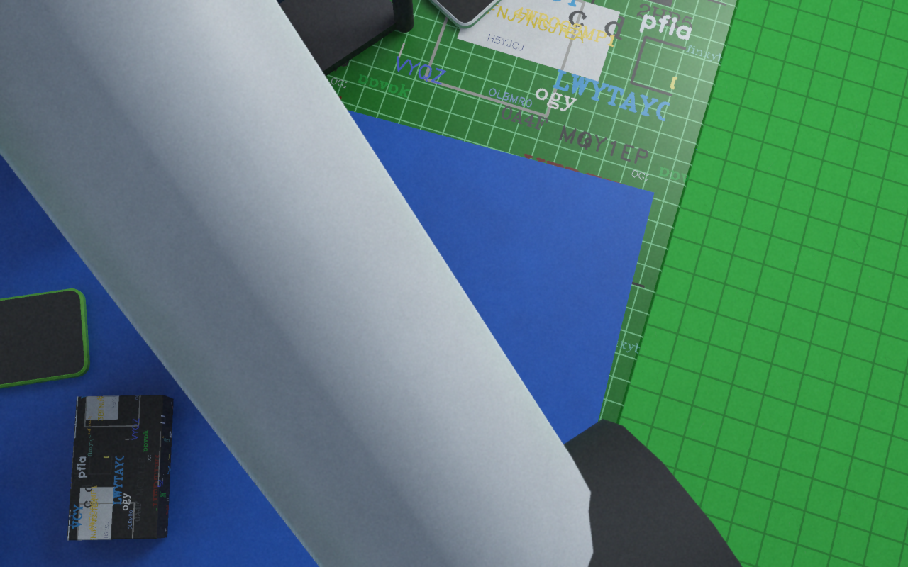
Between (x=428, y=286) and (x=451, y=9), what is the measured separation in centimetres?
59.0

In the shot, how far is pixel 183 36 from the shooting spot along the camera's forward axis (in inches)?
8.30

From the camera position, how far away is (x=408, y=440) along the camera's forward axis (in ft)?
0.78

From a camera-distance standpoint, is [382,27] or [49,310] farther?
[382,27]

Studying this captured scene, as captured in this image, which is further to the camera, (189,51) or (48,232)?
(48,232)

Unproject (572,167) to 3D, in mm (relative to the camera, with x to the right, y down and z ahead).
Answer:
(95, -93, 769)

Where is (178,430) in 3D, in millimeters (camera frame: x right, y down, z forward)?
(-205, 110, 717)

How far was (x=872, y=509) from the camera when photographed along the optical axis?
1.47 meters

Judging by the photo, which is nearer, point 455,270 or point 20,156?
point 20,156

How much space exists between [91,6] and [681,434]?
138.5cm

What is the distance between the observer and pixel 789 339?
1.52 metres

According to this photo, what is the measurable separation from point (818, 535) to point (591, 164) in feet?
3.10

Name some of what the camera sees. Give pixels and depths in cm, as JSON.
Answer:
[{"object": "box", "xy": [120, 468], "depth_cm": 68.3}]

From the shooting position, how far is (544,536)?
10.06 inches

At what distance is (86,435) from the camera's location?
68.7 centimetres

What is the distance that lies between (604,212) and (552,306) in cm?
8.7

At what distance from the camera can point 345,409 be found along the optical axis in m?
0.23

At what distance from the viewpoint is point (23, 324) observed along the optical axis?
0.73m
